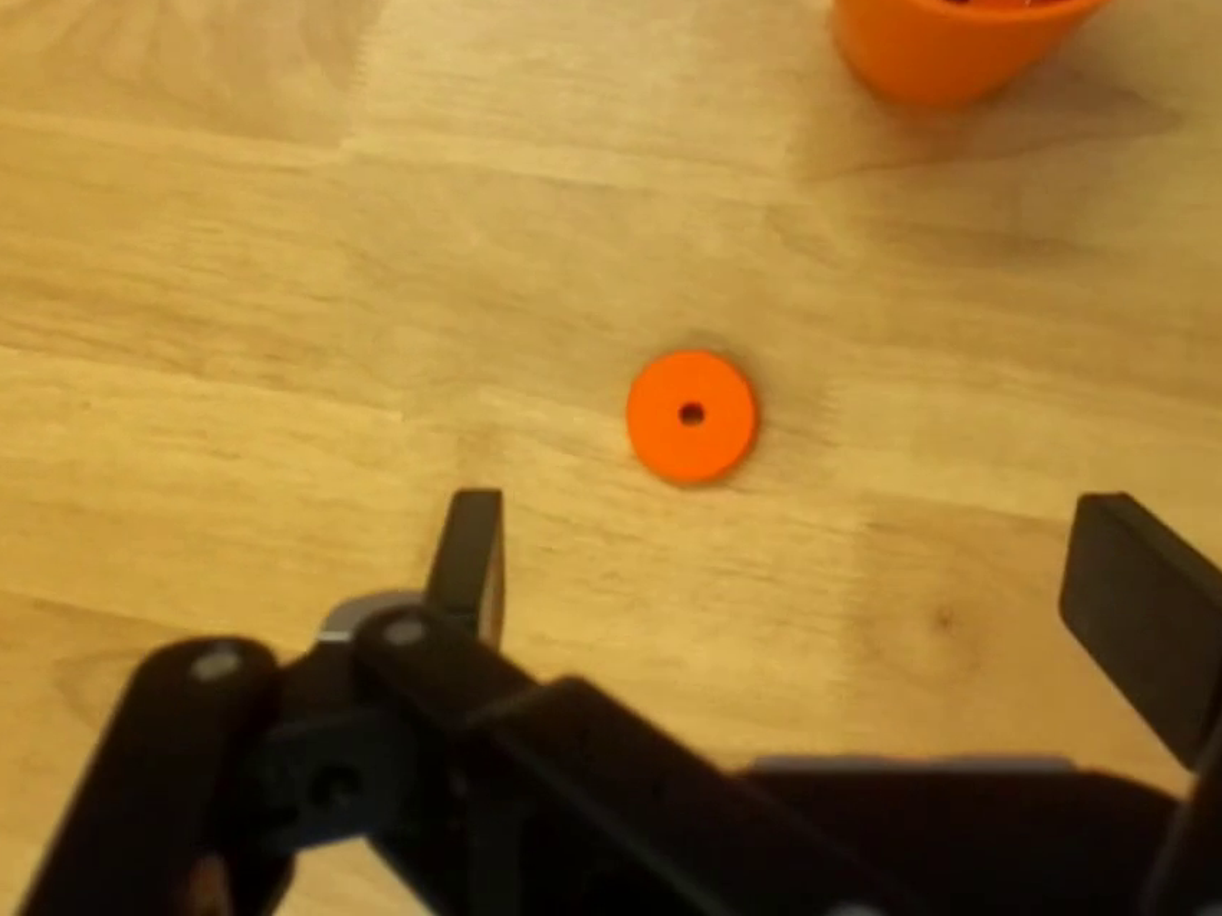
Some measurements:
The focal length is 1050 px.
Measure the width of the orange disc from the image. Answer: 0.035 meters
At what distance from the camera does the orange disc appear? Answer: 0.290 meters
